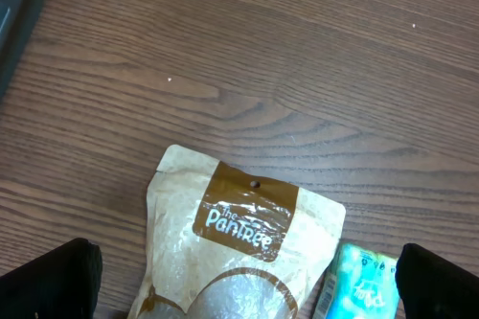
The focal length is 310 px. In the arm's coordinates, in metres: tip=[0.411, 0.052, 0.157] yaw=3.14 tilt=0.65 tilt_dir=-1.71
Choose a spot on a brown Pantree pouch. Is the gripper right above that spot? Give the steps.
Brown Pantree pouch: at (243, 231)
Spot straight below the gripper: (225, 227)
Offset right in the picture ≈ 0.014 m
Offset up in the picture ≈ -0.003 m
Picture right, in the arm's axes = (cos(yaw), sin(yaw)) = (cos(3.14), sin(3.14)) = (-1.000, 0.002)
Picture up, in the arm's axes = (-sin(yaw), cos(yaw)) = (-0.002, -1.000)
Move = offset right * picture right + offset up * picture up = 0.014 * (-1.000, 0.002) + (-0.003) * (-0.002, -1.000) = (-0.014, 0.003) m
Goal = tip + move = (0.411, 0.052) + (-0.014, 0.003) = (0.397, 0.055) m
Length of the move = sqrt((-0.014)^2 + 0.003^2) = 0.014 m
Lined up (within 0.02 m)? 0.014 < 0.02, so yes
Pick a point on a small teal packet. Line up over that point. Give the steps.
Small teal packet: at (358, 296)
Spot straight below the gripper: (225, 227)
Offset right in the picture ≈ 0.099 m
Offset up in the picture ≈ -0.050 m
Picture right, in the arm's axes = (cos(yaw), sin(yaw)) = (cos(3.14), sin(3.14)) = (-1.000, 0.002)
Picture up, in the arm's axes = (-sin(yaw), cos(yaw)) = (-0.002, -1.000)
Move = offset right * picture right + offset up * picture up = 0.099 * (-1.000, 0.002) + (-0.050) * (-0.002, -1.000) = (-0.099, 0.050) m
Goal = tip + move = (0.411, 0.052) + (-0.099, 0.050) = (0.312, 0.102) m
Length of the move = sqrt((-0.099)^2 + 0.050^2) = 0.111 m
Lined up to begin with (within 0.02 m)? 0.111 >= 0.02, so no
